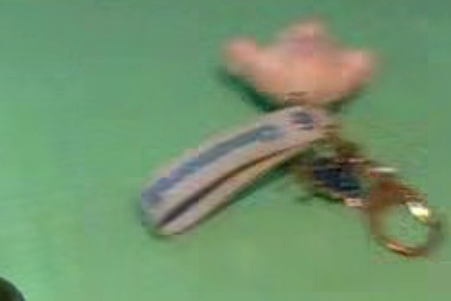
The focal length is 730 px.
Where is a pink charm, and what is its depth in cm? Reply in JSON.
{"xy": [303, 67], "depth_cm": 23.5}
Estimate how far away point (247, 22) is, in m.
0.270
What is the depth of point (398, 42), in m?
0.282
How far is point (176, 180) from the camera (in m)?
0.206
